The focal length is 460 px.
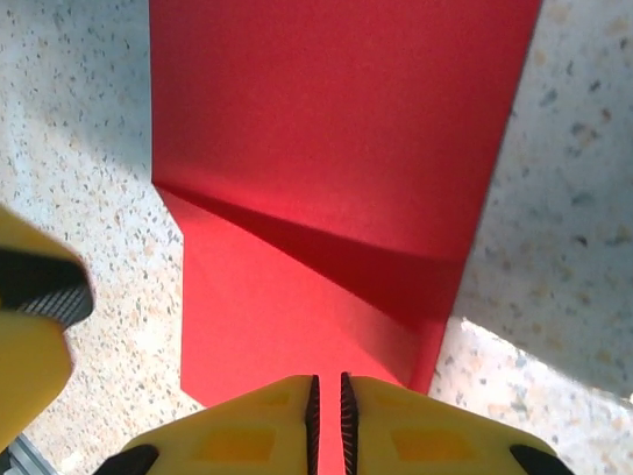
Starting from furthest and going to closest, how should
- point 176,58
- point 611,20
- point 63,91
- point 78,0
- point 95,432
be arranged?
point 95,432
point 63,91
point 78,0
point 176,58
point 611,20

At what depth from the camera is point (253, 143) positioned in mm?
131

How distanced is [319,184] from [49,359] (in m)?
0.072

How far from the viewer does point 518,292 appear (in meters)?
0.098

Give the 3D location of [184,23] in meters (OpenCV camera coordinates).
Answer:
(-0.040, -0.064, 0.135)

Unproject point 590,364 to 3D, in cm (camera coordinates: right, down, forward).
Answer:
(5.7, 2.7, 9.4)

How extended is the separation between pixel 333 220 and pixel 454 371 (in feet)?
0.161

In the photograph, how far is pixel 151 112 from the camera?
0.505 feet

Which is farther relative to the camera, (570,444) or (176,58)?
(176,58)

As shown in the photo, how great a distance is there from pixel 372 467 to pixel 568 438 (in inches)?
2.60

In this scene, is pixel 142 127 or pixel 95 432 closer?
pixel 142 127

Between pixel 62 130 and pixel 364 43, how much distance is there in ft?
0.481

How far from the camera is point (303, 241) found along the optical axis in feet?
0.426

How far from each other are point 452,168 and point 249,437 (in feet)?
0.222

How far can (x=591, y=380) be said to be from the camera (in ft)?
0.309

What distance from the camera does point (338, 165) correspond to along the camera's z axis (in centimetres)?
11.6

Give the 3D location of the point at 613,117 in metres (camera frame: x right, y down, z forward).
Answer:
(0.054, -0.022, 0.080)

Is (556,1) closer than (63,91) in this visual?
Yes

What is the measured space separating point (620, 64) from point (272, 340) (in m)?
0.117

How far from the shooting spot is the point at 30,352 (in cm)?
8.1

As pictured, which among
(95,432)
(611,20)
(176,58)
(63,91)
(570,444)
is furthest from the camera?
(95,432)

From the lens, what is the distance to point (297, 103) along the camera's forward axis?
119mm

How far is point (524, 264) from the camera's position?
3.79 inches
